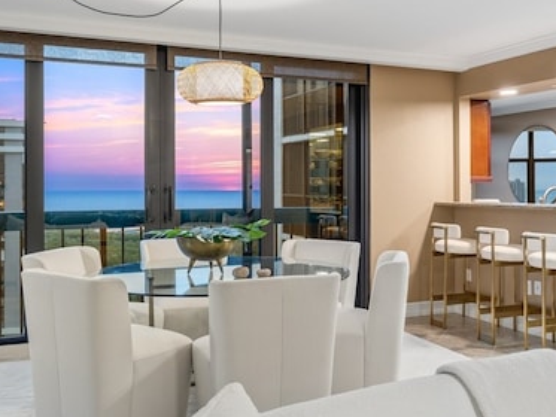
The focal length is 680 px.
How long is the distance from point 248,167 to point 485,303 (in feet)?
8.17

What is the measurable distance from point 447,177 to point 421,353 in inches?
88.4

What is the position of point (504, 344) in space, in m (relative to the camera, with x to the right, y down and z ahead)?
(1.76, 1.07, 5.17)

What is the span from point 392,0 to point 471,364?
3.38 m

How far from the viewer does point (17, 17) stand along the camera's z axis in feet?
16.3

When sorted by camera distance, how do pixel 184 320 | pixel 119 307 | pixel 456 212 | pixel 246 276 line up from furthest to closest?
pixel 456 212 > pixel 184 320 > pixel 246 276 > pixel 119 307

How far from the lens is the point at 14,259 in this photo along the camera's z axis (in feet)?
17.6

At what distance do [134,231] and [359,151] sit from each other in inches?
84.4

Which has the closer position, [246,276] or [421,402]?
[421,402]

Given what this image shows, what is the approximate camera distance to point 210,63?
4.05 metres

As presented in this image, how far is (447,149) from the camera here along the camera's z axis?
6.56 m

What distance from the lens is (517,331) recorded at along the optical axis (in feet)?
18.4

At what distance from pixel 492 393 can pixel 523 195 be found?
8.97 m

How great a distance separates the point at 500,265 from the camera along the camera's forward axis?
545cm

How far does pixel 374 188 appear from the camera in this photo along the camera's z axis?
6.22 m

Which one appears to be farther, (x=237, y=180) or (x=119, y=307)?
(x=237, y=180)

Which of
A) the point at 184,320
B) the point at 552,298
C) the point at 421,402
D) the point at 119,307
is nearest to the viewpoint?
the point at 421,402

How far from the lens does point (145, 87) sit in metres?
5.56

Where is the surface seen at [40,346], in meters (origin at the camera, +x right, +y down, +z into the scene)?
(-1.10, 0.64, 3.34)

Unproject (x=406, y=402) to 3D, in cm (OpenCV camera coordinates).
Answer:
(27, 40, 139)

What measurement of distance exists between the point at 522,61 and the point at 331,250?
2.64m

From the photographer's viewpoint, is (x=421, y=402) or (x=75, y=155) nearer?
(x=421, y=402)

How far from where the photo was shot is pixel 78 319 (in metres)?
3.11
